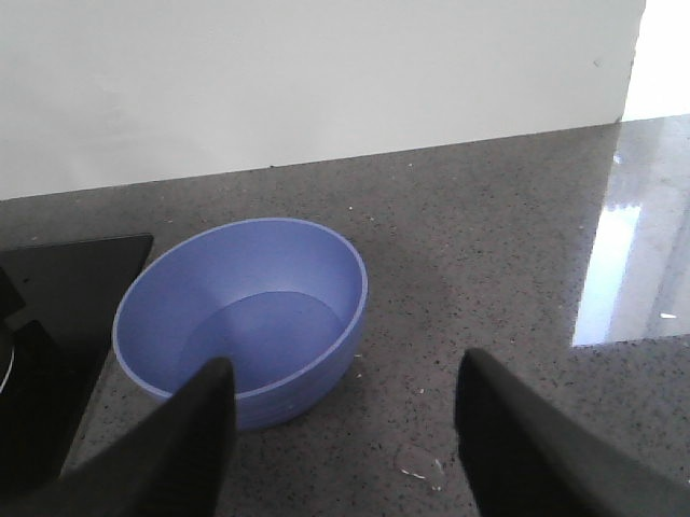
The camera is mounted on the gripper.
<question>Which sits in front relative to the camera, the surface at (69,85) or the surface at (322,351)?</question>
<answer>the surface at (322,351)</answer>
<question>What depth does the camera see the surface at (358,57) at?</question>
<answer>502 mm</answer>
<question>Please tell me whether the surface at (135,333) or the surface at (258,169) is farther from the camera.</question>
<answer>the surface at (258,169)</answer>
<question>From the camera's point of view, which is nearer: the surface at (599,485) or the surface at (130,364)?</question>
<answer>the surface at (599,485)</answer>
<question>Tell me how far it is between the surface at (258,169) and the surface at (130,364).</question>
<answer>312 mm</answer>
<question>How far are the surface at (358,57) and the surface at (69,85) from each other?</question>
<answer>275 mm</answer>
